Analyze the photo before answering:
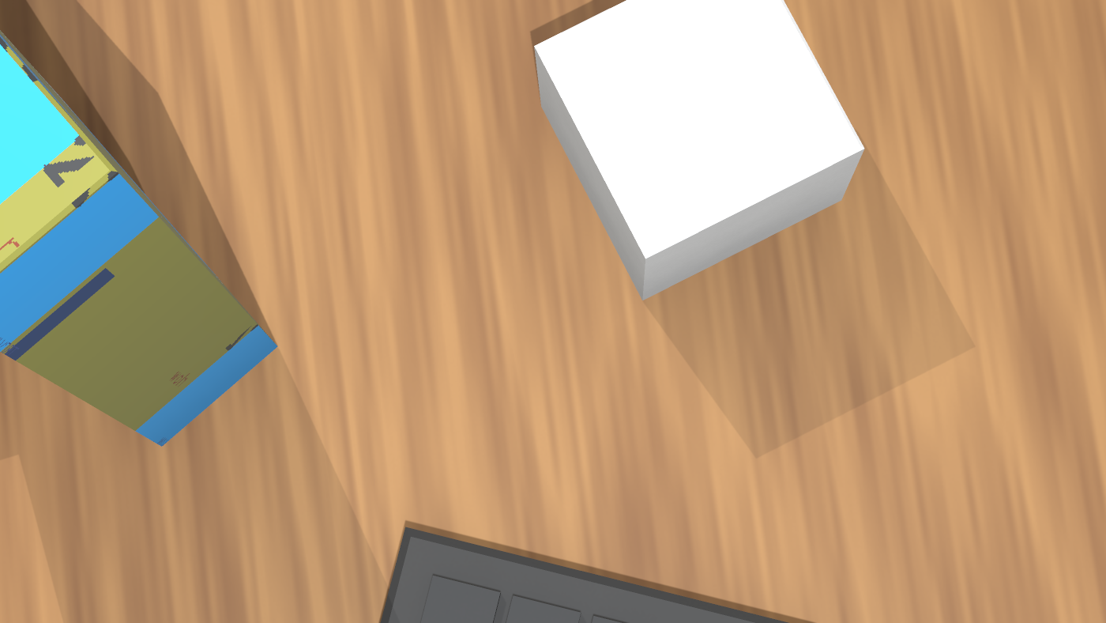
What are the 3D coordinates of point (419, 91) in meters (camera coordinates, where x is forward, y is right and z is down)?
(0.571, -0.033, -0.054)

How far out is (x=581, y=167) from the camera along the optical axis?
545mm

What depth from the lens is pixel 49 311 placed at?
0.412 meters

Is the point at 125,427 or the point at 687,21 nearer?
the point at 687,21

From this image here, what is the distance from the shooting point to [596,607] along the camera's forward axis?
53.5 centimetres

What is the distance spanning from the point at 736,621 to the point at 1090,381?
4.10 inches

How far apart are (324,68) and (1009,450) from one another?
19.0 centimetres

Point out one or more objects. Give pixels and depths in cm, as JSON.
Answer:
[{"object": "cube", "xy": [695, 129], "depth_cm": 51.2}]

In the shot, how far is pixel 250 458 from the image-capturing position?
557mm

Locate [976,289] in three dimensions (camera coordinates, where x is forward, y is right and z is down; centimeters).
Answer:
(55.9, 10.2, -0.5)

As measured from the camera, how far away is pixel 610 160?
1.678 feet

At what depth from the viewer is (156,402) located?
518 millimetres

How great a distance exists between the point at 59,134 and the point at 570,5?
0.713ft

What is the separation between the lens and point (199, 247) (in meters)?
0.566

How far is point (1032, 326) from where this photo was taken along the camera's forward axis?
558 mm

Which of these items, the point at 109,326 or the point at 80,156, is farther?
the point at 109,326

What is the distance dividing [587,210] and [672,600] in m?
0.098
